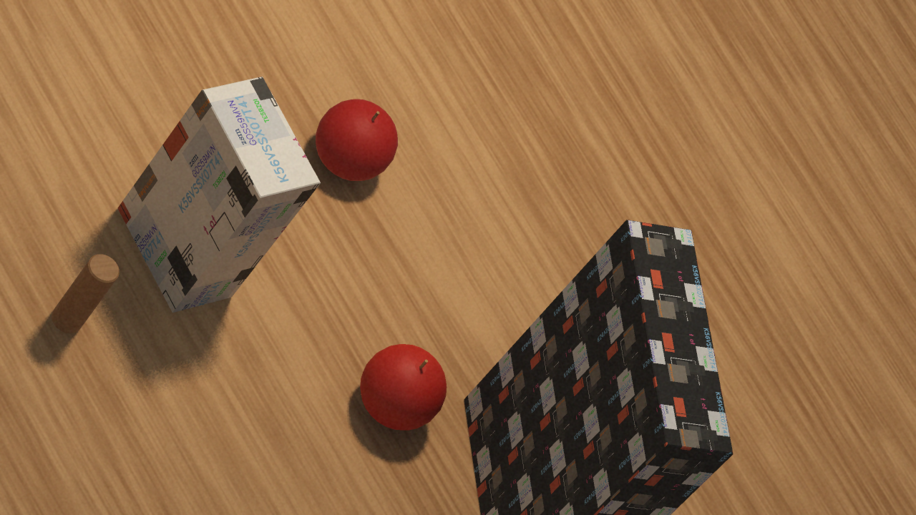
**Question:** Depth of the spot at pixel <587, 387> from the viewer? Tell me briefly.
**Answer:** I'd estimate 2.81 meters.

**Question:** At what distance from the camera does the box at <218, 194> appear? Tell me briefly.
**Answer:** Depth: 2.82 meters.

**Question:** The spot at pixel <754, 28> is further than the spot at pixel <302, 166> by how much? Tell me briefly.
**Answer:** 0.55 meters farther.

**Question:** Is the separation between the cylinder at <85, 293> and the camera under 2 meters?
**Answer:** Nope

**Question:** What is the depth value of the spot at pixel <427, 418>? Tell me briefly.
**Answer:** 2.91 meters.

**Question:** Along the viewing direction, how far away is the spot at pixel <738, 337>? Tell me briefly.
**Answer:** 3.16 meters or so.

